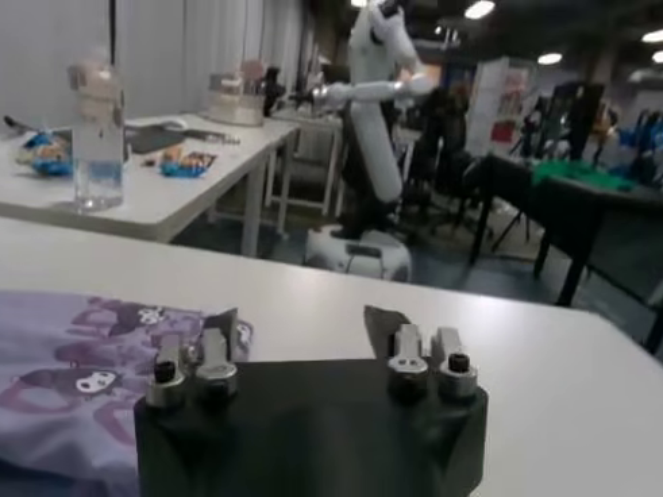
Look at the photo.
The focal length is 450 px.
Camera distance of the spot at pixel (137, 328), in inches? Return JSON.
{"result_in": 12.4}
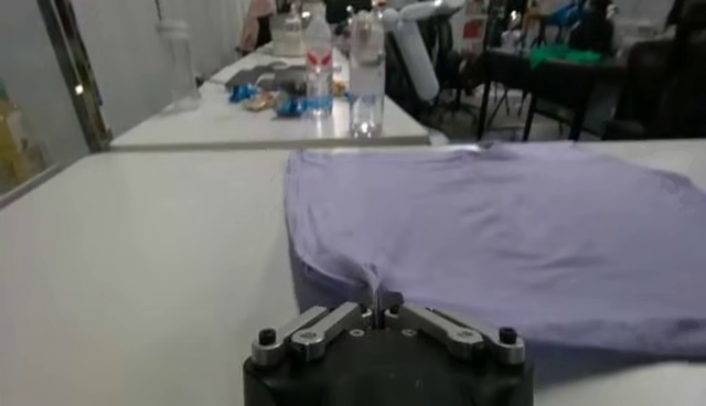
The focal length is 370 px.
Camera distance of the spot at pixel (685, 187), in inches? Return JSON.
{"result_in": 19.0}
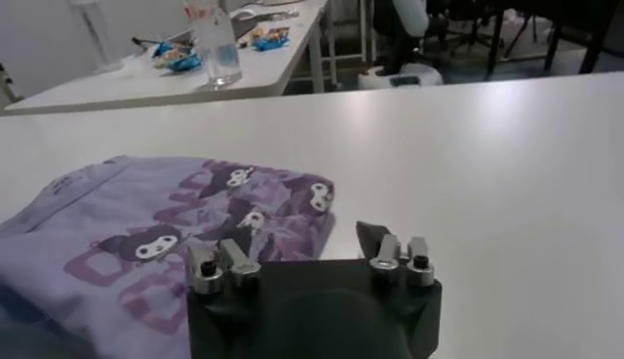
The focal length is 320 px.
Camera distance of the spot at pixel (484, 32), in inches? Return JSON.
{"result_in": 137.6}
